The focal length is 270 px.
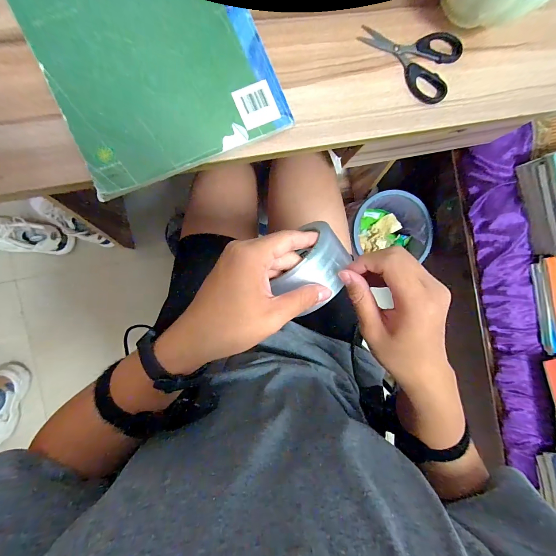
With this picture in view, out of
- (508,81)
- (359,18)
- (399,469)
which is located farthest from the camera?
(508,81)

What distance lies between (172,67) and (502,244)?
0.75 meters

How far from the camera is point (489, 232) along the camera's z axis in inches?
26.03

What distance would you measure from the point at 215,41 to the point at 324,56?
0.11 metres

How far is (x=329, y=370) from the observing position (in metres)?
0.40

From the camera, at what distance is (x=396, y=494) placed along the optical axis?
0.22m

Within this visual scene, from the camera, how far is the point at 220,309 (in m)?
0.21

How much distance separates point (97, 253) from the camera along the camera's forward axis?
95.3 cm

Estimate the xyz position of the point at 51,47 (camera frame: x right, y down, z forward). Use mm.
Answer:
(-211, -214, 255)

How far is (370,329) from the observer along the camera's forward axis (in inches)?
9.73

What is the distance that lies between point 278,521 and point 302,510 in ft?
0.07

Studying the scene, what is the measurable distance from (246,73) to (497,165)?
24.86 inches

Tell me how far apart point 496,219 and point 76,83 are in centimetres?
80.5

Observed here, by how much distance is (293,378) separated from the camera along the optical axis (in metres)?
0.36

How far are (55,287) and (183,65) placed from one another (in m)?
1.03

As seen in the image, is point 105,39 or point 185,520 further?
point 105,39

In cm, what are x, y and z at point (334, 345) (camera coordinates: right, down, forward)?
(9.2, 11.1, 44.9)

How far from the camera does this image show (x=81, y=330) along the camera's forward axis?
1.03 meters

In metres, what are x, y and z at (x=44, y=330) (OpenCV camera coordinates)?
(-0.836, 0.188, 0.981)

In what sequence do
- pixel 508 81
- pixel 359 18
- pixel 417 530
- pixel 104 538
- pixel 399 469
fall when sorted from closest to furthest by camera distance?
pixel 104 538 → pixel 417 530 → pixel 399 469 → pixel 359 18 → pixel 508 81

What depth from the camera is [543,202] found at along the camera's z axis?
0.59m

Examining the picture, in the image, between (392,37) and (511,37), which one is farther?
(511,37)

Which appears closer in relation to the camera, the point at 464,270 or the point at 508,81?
the point at 508,81
